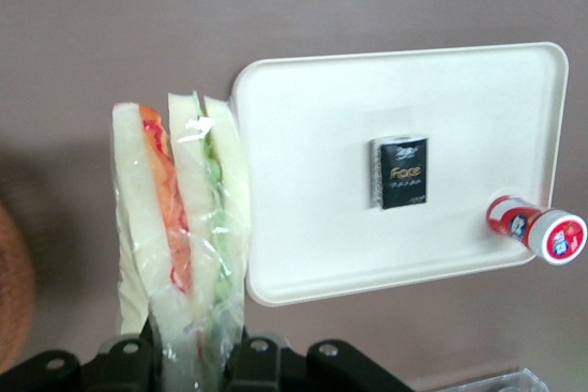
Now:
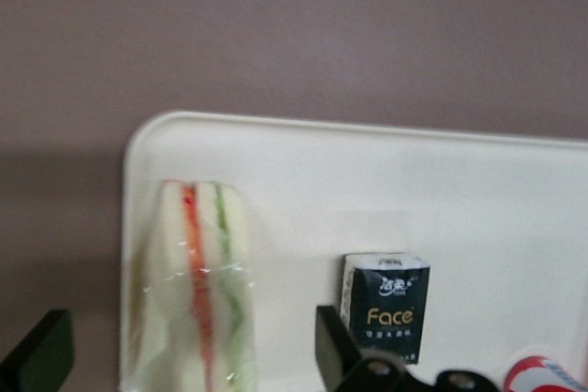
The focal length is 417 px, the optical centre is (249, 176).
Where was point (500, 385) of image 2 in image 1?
[483, 216]
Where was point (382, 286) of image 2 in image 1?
[399, 153]
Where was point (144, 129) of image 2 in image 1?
[241, 75]
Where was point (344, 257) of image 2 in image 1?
[372, 141]
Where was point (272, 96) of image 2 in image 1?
[315, 42]
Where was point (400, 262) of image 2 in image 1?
[408, 138]
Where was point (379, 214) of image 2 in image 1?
[392, 110]
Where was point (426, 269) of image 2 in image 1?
[426, 139]
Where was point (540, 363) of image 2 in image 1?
[508, 198]
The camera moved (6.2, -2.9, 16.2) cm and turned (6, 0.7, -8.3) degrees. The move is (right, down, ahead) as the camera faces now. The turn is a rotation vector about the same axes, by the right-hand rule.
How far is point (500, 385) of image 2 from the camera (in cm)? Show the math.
Match in image 1: (483, 216)
Lens distortion: small
With the camera's turn undone = (483, 216) rotated by (-6, -0.7, 8.3) degrees = (469, 294)
Disparity in y = 294 − 385 = -91 px
Pixels from centre = 294 − 176 = 118 px
Depth = (focal length × move down − pixels from centre × move ahead) ÷ disparity = (417 × (-2.9) − 118 × 16.2) ÷ (-91) = (-1209.3 − 1911.6) ÷ (-91) = -3120.9 ÷ (-91) = 34.3 cm
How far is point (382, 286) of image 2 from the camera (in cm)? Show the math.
Match in image 1: (399, 153)
Lens distortion: small
With the camera's turn undone = (399, 153) rotated by (-6, -0.7, 8.3) degrees = (392, 218)
Disparity in y = 218 − 286 = -68 px
Pixels from centre = 218 − 176 = 42 px
Depth = (focal length × move down − pixels from centre × move ahead) ÷ disparity = (417 × (-2.9) − 42 × 16.2) ÷ (-68) = (-1209.3 − 680.4) ÷ (-68) = -1889.7 ÷ (-68) = 27.8 cm
